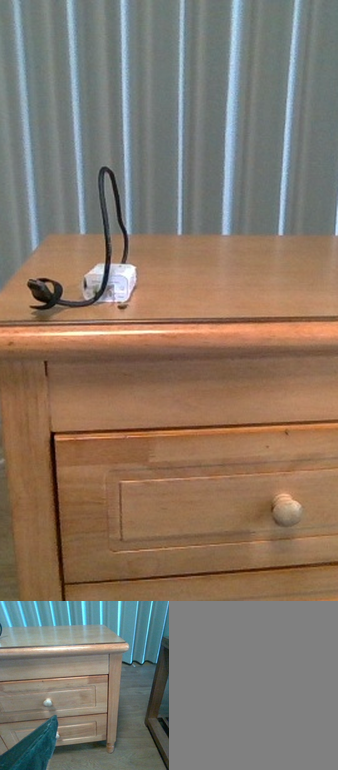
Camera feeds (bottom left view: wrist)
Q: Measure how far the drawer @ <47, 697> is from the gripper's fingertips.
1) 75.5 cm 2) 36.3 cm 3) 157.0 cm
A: 2)
